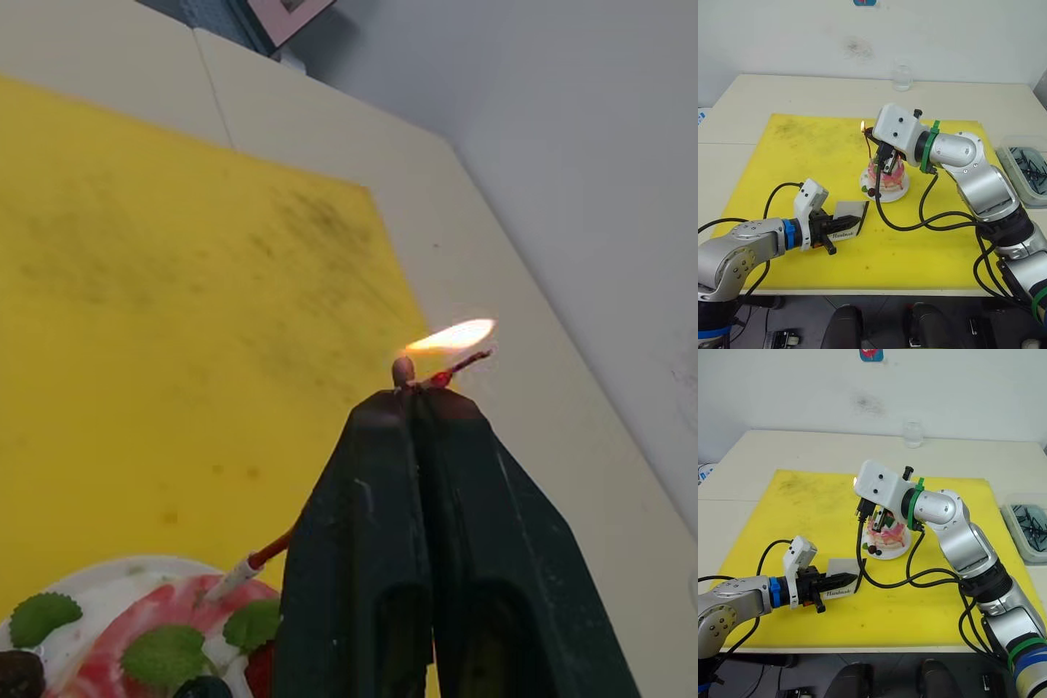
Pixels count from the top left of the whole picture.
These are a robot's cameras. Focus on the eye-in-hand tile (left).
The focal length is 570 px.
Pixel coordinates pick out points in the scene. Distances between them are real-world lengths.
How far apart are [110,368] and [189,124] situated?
26.1 cm

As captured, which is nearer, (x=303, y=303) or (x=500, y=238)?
(x=303, y=303)

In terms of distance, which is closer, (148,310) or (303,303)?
(148,310)

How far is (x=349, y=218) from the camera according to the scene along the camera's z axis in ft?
1.540

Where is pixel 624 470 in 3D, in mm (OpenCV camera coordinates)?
(257, 113, 521)

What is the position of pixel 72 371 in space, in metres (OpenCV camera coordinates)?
(-0.121, 0.010, 0.248)

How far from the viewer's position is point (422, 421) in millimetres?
85

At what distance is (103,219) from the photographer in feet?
1.026

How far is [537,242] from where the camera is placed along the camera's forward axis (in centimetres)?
68.6

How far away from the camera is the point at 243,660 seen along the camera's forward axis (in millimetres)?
139

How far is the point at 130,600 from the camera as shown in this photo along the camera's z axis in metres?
0.188

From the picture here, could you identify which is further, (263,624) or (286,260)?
(286,260)

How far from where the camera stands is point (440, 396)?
0.292 ft

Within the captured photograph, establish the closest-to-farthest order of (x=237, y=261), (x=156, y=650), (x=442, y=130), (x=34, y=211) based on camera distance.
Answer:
(x=156, y=650), (x=34, y=211), (x=237, y=261), (x=442, y=130)

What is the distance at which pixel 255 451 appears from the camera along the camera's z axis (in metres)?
0.279

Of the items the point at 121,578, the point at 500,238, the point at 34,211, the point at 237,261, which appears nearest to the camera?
the point at 121,578

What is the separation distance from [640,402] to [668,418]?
0.032 meters

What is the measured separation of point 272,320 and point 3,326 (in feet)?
0.473

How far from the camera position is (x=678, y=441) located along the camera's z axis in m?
0.548

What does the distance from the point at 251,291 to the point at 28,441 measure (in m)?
0.160

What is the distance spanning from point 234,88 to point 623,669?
557 mm

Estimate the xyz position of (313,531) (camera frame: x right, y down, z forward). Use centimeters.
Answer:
(-0.4, 2.1, 6.6)
